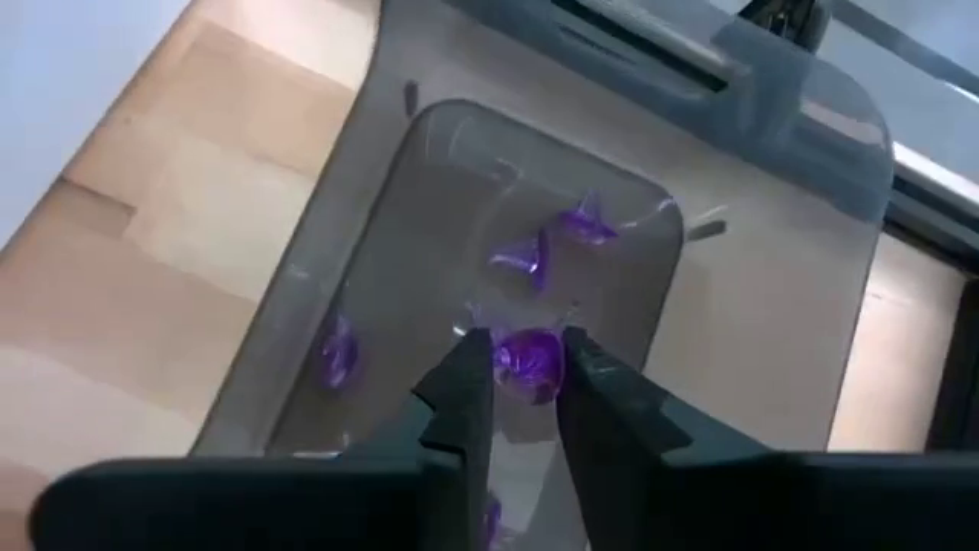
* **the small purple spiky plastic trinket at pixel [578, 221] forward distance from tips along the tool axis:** 0.092 m
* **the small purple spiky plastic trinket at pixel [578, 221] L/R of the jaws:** Right
